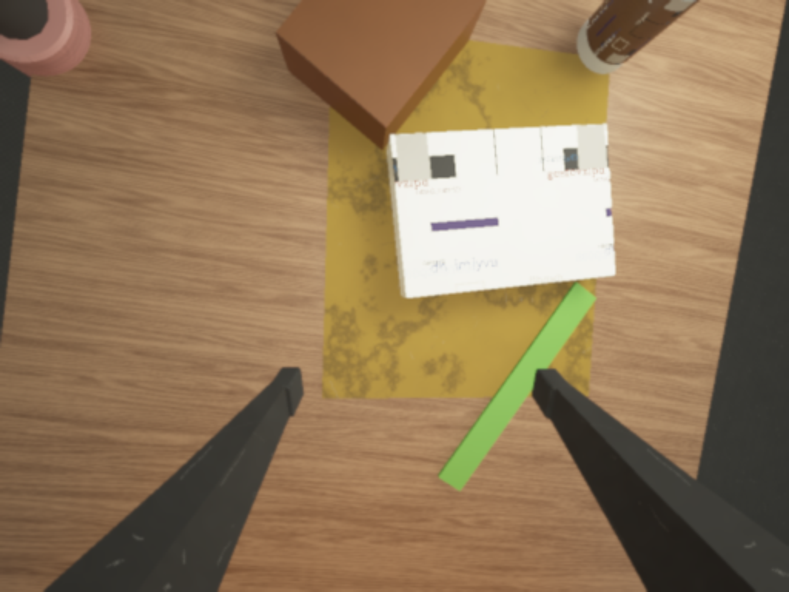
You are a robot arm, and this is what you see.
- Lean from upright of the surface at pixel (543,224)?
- about 90°
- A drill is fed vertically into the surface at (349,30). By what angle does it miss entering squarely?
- about 0°
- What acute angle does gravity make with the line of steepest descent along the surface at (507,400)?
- about 90°
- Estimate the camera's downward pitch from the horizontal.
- about 83°
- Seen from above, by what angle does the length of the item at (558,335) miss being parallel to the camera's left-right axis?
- about 54°
